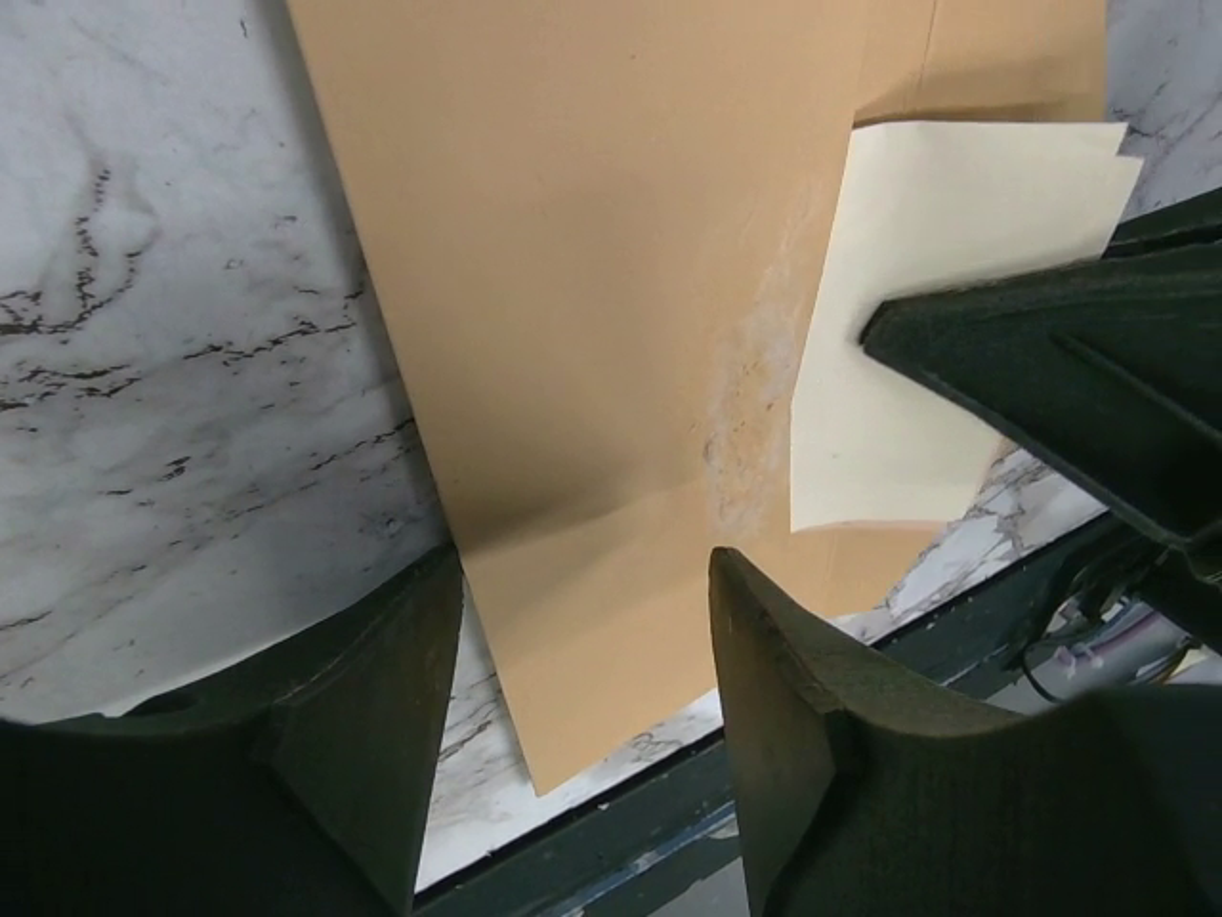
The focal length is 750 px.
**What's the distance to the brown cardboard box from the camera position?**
Its depth is about 12.1 centimetres.

